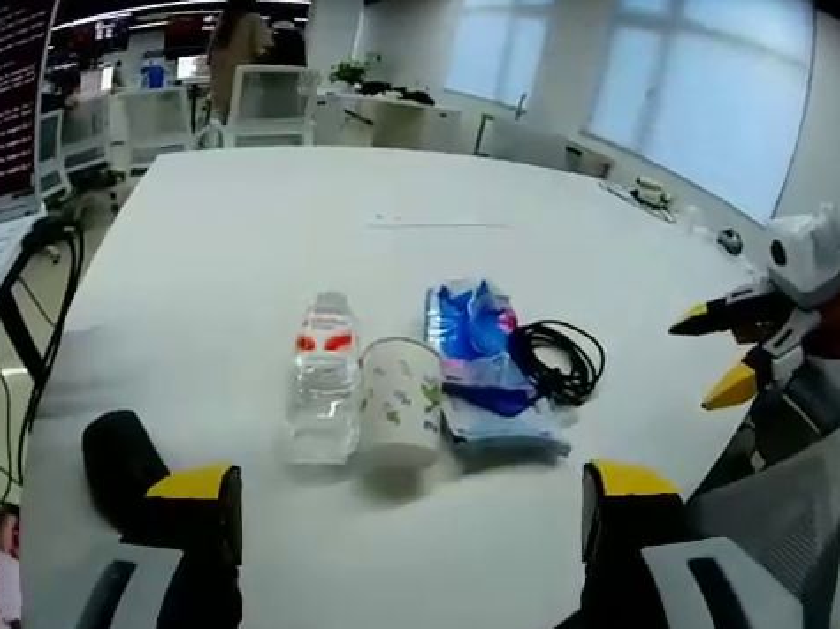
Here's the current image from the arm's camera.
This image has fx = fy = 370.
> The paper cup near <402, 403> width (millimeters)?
It's about 54 mm across.
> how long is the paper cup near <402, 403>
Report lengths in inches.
It's about 3.6 in long.
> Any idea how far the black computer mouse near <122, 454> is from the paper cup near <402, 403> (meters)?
Approximately 0.206 m.
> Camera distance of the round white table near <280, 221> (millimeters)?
About 559 mm.
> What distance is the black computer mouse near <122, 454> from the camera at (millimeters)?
Depth: 187 mm.
